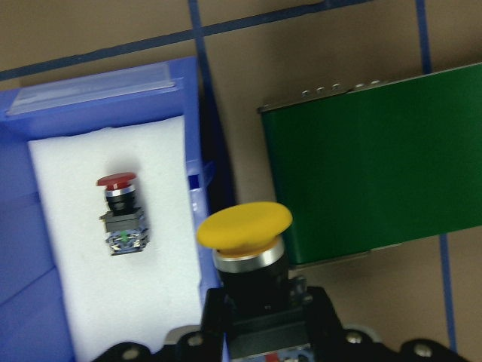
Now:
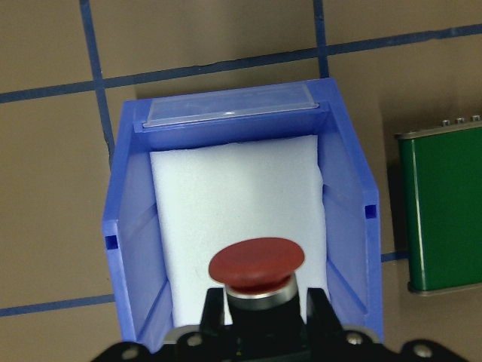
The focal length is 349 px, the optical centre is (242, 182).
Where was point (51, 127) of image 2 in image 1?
out of view
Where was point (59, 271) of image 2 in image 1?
out of view
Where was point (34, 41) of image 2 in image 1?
out of view
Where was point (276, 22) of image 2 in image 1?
[150, 7]
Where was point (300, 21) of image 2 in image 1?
[173, 5]
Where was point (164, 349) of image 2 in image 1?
on the gripper
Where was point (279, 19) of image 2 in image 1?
[152, 4]
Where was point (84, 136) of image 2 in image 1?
out of view
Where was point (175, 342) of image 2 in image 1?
on the gripper
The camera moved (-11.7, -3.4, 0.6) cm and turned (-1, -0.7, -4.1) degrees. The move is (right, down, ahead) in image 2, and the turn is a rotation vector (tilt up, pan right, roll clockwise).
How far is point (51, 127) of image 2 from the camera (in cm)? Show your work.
In image 1: out of view, so can't triangulate
Depth by eye ≈ 37.6 cm
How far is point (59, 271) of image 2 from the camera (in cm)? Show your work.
In image 1: out of view, so can't triangulate
Depth by eye ≈ 39.9 cm
